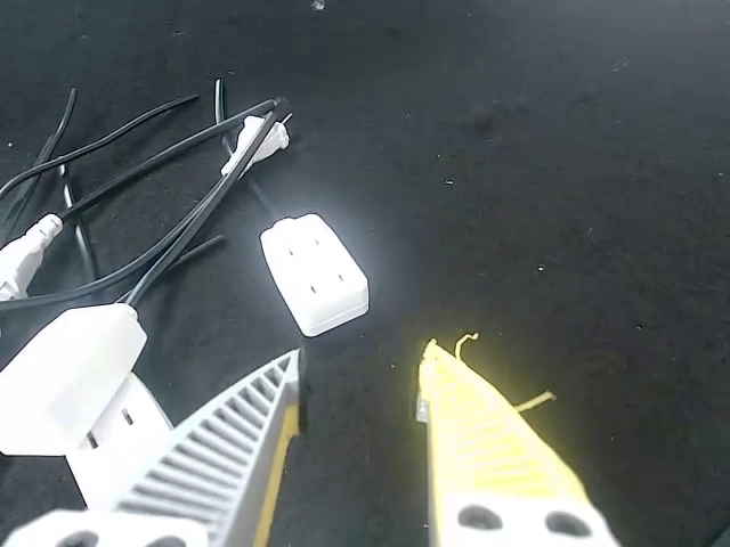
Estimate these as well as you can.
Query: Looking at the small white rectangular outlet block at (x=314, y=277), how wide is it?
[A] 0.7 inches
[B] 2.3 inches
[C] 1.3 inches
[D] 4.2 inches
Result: C
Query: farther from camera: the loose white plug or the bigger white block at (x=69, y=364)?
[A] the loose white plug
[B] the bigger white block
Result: A
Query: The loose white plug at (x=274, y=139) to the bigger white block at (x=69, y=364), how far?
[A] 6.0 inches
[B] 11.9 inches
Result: A
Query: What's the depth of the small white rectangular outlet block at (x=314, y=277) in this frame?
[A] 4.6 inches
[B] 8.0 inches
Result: B
